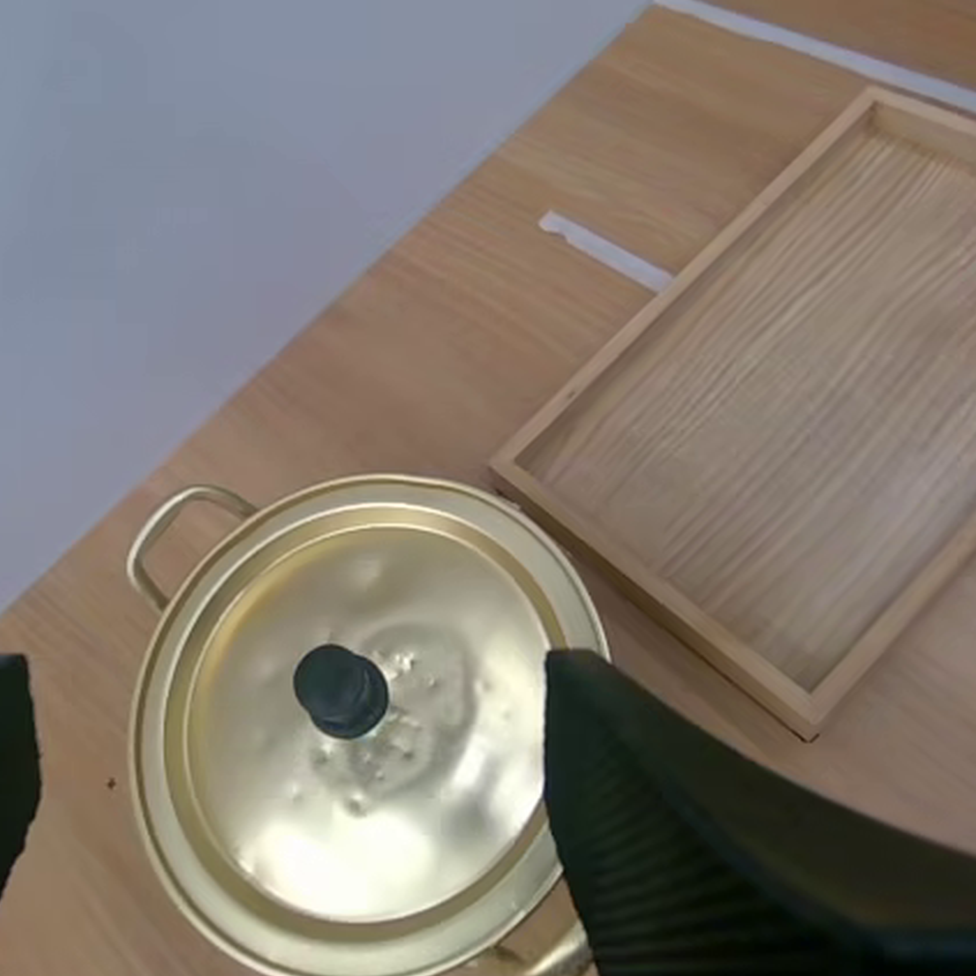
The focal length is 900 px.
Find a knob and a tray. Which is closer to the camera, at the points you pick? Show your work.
Knob: at (340, 691), depth ~ 27.4 cm
Tray: at (829, 398), depth ~ 36.8 cm
Depths: 27.4 < 36.8
Closer to the camera: knob
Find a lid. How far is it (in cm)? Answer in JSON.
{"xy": [411, 792], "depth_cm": 28.1}
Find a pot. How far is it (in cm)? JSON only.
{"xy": [197, 801], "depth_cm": 30.4}
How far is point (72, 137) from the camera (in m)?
0.332
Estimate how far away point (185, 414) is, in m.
0.458
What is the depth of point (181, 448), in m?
0.467
